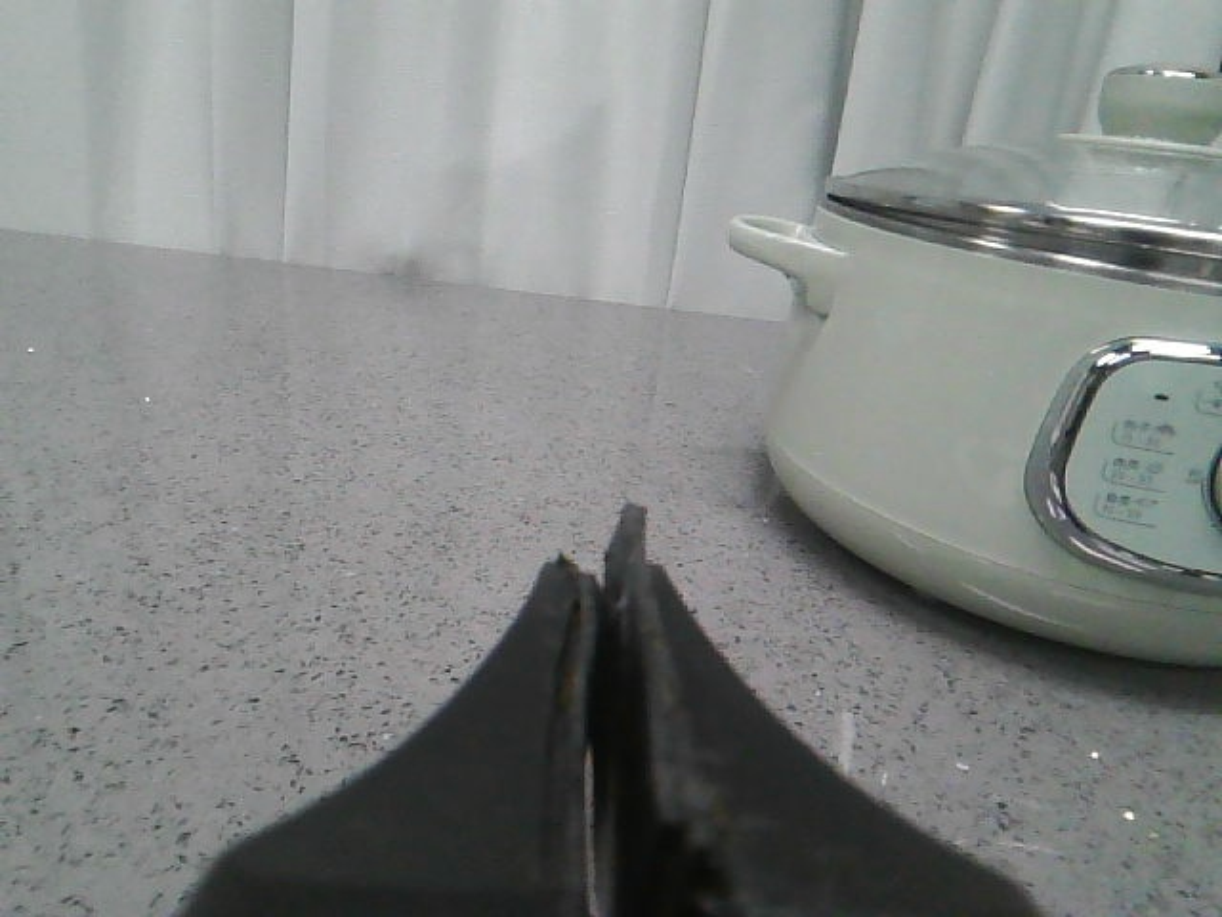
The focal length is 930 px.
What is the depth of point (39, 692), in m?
0.25
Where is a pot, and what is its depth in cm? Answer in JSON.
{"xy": [993, 440], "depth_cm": 30.0}
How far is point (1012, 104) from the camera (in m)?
0.73
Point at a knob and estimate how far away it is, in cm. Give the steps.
Location: (1159, 100)
Opposite edges: (1158, 137), (1164, 67)
Span in the image = √((1164 - 1158)² + (137 - 67)²) = 70 px
Real span ≈ 2.5 cm
Distance from the camera = focal length · real span / span in the image = 930 · 2.5 / 70 = 33.2 cm
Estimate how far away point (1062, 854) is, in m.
0.23
